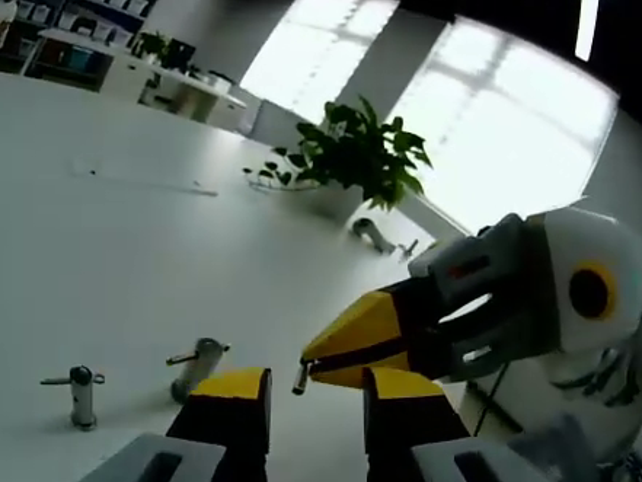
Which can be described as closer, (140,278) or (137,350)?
(137,350)

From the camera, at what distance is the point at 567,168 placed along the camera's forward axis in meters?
1.803

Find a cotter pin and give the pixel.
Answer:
(302, 379)

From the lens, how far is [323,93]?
10.449 feet

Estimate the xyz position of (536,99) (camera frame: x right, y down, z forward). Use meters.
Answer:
(1.811, -1.161, 1.914)

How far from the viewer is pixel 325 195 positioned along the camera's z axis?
90.0cm

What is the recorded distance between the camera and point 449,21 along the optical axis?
226.2 centimetres

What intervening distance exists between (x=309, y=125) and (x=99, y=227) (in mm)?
687

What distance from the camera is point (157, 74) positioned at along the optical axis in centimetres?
354.8

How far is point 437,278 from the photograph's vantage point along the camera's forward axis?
13.9cm

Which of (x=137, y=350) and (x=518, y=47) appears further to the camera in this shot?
(x=518, y=47)

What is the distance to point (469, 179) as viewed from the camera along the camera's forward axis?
2.275 metres

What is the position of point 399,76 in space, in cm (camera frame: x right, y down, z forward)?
(75.6, -155.2, 256.7)

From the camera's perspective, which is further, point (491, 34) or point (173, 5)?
point (173, 5)

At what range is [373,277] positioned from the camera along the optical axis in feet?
2.226

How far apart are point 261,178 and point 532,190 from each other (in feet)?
7.065

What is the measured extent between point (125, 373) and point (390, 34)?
3409 millimetres
